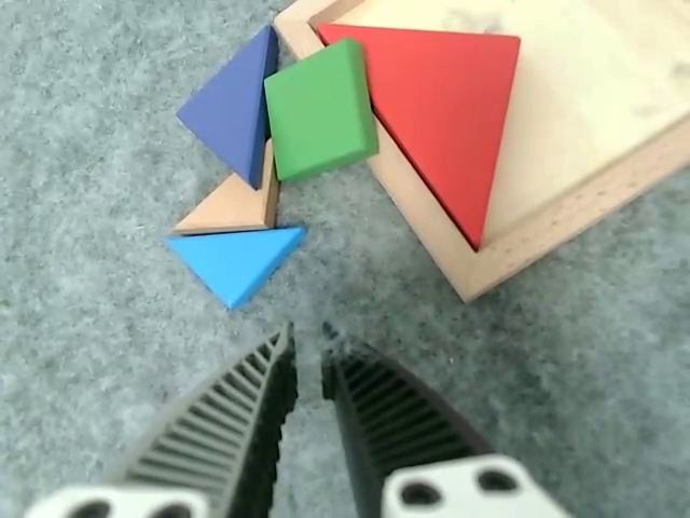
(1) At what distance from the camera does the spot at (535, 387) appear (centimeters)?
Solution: Depth: 13.8 centimeters.
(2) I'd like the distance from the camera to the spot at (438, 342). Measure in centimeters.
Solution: 14.6 centimeters.
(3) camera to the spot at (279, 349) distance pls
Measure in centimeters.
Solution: It's 11.8 centimeters away.
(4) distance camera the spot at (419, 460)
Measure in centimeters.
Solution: Its depth is about 8.4 centimeters.
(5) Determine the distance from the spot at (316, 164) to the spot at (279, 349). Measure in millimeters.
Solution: Best guess: 67 millimeters.
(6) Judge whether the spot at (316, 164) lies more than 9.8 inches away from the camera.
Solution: No.
